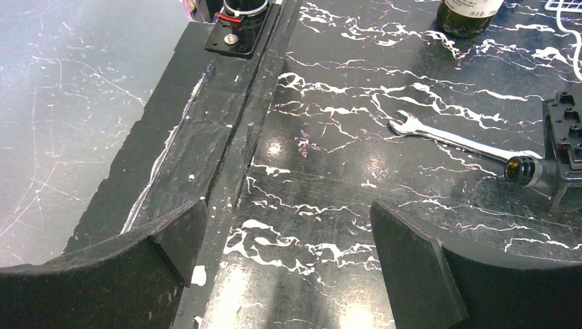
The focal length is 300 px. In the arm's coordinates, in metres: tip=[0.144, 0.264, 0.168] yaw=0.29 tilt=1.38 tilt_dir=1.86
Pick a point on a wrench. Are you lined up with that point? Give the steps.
Wrench: pixel (413, 127)
Where the gripper would land if it went straight down: (287, 265)
Gap right in the picture ≈ 0.149 m
Gap up in the picture ≈ 0.154 m
Picture right, in the arm's axes = (cos(yaw), sin(yaw)) = (cos(0.29), sin(0.29)) = (0.958, 0.286)
Picture up, in the arm's axes = (-sin(yaw), cos(yaw)) = (-0.286, 0.958)
Move = gap right * picture right + gap up * picture up = 0.149 * (0.958, 0.286) + 0.154 * (-0.286, 0.958) = (0.099, 0.190) m
Goal = tip + move = (0.144, 0.264) + (0.099, 0.190) = (0.243, 0.454) m
Distance to move = sqrt(0.099^2 + 0.190^2) = 0.214 m
Lined up (within 0.02 m)? 0.214 >= 0.02, so no
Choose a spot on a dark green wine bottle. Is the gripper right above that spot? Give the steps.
Dark green wine bottle: pixel (465, 16)
Where the gripper would land if it went straight down: (287, 265)
Gap right in the picture ≈ 0.238 m
Gap up in the picture ≈ 0.309 m
Picture right, in the arm's axes = (cos(yaw), sin(yaw)) = (cos(0.29), sin(0.29)) = (0.958, 0.286)
Picture up, in the arm's axes = (-sin(yaw), cos(yaw)) = (-0.286, 0.958)
Move = gap right * picture right + gap up * picture up = 0.238 * (0.958, 0.286) + 0.309 * (-0.286, 0.958) = (0.140, 0.364) m
Goal = tip + move = (0.144, 0.264) + (0.140, 0.364) = (0.284, 0.628) m
Distance to move = sqrt(0.140^2 + 0.364^2) = 0.390 m
Lined up (within 0.02 m)? 0.390 >= 0.02, so no
